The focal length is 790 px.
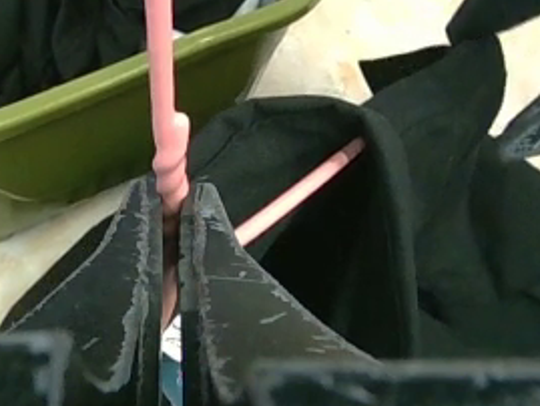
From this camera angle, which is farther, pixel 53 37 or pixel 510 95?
pixel 510 95

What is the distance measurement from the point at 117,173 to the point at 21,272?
3.23 inches

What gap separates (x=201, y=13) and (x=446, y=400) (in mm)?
371

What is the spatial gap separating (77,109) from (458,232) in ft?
0.84

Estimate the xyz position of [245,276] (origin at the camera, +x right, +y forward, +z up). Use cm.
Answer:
(-0.3, 10.0, -0.9)

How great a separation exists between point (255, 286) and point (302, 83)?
46.8cm

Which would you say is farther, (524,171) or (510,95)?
(510,95)

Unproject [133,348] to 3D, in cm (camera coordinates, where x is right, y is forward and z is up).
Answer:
(-1.3, 7.6, -1.4)

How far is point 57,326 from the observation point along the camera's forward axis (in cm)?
8.2

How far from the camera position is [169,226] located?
123 mm

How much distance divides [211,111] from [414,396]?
39.0 centimetres

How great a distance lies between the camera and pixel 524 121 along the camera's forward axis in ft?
0.92

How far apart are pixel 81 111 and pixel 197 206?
221mm

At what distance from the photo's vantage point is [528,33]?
62.8 centimetres

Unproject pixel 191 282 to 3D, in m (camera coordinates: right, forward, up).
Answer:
(-0.010, 0.098, -0.010)

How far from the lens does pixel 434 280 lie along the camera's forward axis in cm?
47.1

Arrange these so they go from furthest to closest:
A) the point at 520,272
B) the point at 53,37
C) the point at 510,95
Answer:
the point at 510,95, the point at 520,272, the point at 53,37

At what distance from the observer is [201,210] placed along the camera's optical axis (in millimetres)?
128

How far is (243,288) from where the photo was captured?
96 millimetres

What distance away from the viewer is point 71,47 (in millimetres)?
346

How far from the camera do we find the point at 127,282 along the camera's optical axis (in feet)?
0.32

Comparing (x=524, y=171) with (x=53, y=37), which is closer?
(x=53, y=37)

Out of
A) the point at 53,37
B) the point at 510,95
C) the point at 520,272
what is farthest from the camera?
the point at 510,95
